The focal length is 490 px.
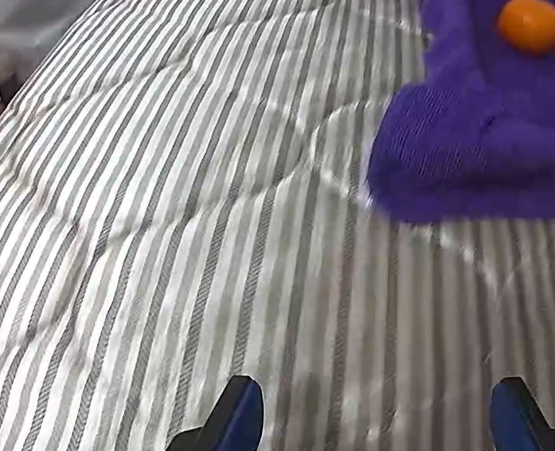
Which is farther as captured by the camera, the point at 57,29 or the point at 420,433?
the point at 57,29

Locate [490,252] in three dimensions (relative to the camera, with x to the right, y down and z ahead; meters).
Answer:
(0.078, 0.010, 0.168)

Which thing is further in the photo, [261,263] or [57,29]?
[57,29]

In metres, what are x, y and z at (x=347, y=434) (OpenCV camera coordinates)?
(0.019, 0.060, 0.131)

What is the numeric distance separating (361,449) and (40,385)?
106 millimetres

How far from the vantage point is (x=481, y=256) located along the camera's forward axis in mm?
167

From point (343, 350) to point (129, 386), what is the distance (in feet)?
0.23

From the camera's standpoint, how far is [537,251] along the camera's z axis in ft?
0.55

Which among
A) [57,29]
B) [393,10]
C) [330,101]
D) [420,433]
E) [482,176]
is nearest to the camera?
[420,433]

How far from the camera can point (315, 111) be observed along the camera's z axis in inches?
8.74

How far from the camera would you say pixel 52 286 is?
0.556 feet

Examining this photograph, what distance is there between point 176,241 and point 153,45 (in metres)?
0.15

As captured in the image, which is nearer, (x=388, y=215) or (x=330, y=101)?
(x=388, y=215)

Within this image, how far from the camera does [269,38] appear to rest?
0.867ft

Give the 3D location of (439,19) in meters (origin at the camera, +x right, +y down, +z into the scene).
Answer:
(0.080, -0.109, 0.230)

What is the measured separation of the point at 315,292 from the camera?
0.16 m

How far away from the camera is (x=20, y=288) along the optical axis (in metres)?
0.17

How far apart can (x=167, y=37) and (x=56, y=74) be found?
0.227 feet

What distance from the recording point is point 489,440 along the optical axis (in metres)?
0.12

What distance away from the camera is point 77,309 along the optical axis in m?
0.16

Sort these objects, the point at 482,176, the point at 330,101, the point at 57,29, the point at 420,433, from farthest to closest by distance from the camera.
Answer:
the point at 57,29, the point at 330,101, the point at 482,176, the point at 420,433

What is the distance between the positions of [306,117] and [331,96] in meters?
0.02

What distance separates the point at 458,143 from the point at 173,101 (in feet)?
0.46
